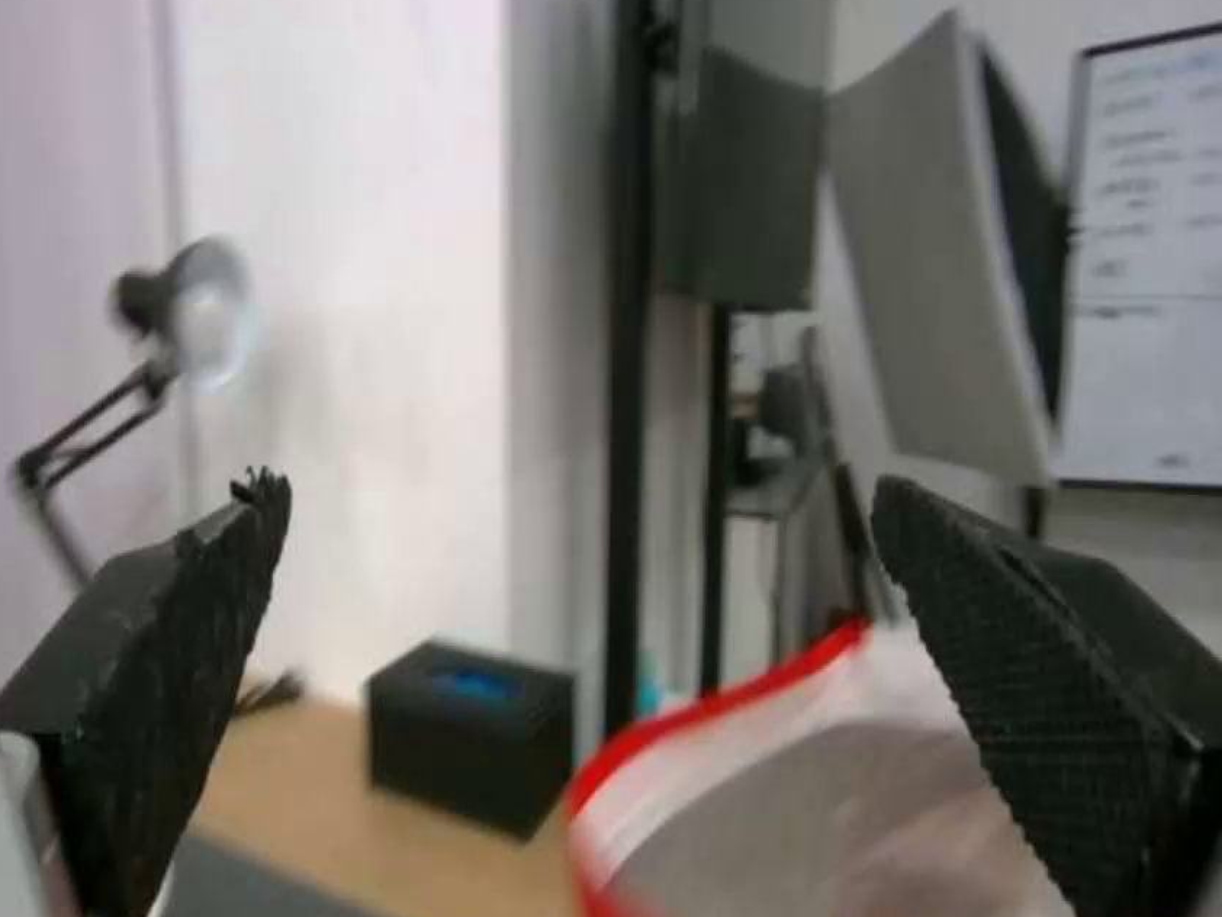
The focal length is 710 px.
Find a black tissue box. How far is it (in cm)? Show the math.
Pixel: (469, 727)
Endpoints: (367, 710), (571, 763)
Apparent size = √((571 - 367)² + (763 - 710)²) = 211 px
Physical size ≈ 22.1 cm
Distance = focal length · physical size / apparent size = 710 · 22.1 / 211 = 74.4 cm
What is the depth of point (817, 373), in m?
2.665
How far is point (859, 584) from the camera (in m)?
2.644
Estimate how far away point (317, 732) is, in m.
0.873
